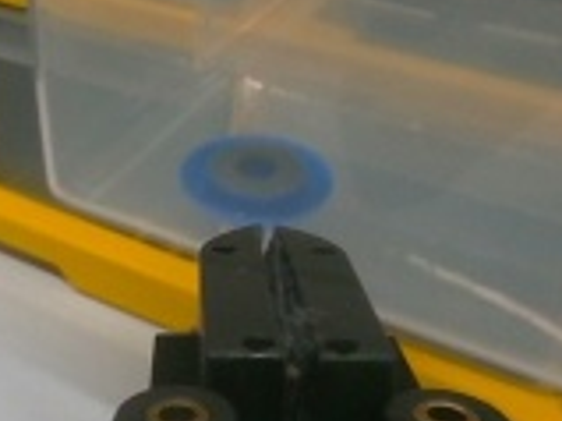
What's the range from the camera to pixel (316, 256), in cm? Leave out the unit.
11.3

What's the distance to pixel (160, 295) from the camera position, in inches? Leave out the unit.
11.0

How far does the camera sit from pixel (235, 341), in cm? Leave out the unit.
8.5

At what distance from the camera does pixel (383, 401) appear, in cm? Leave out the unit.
8.3

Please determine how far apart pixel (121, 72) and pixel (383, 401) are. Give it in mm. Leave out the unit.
69

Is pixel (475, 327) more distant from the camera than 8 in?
no

